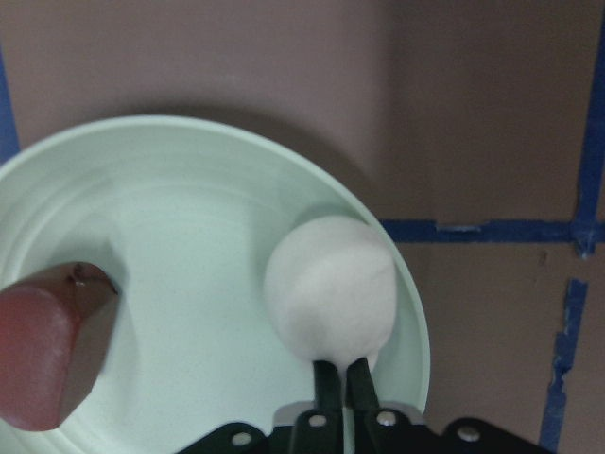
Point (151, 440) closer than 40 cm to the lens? Yes.
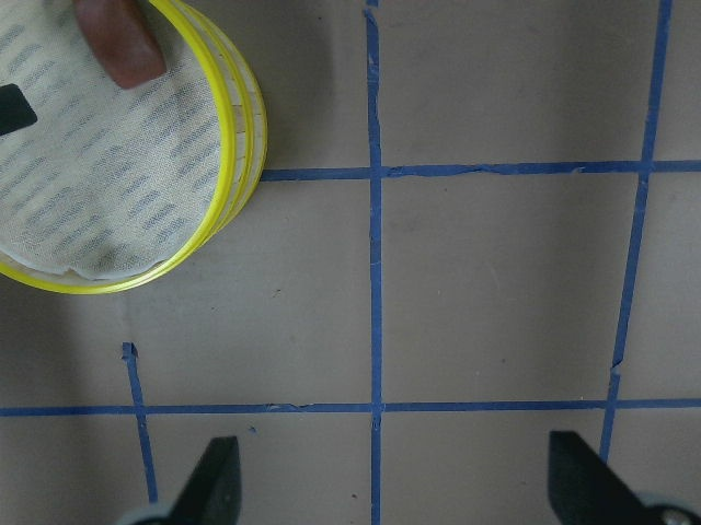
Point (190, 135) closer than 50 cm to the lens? Yes.
